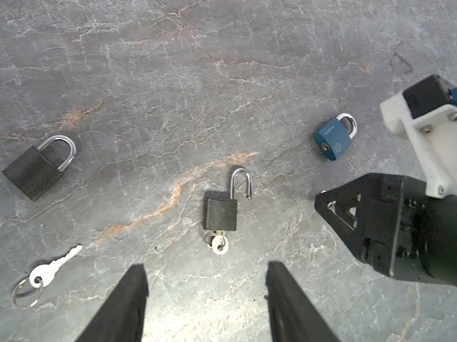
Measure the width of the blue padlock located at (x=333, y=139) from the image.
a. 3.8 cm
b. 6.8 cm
a
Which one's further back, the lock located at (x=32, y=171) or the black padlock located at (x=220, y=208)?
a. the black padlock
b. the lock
a
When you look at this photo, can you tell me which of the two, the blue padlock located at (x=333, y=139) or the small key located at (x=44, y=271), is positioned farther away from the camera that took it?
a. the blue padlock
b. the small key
a
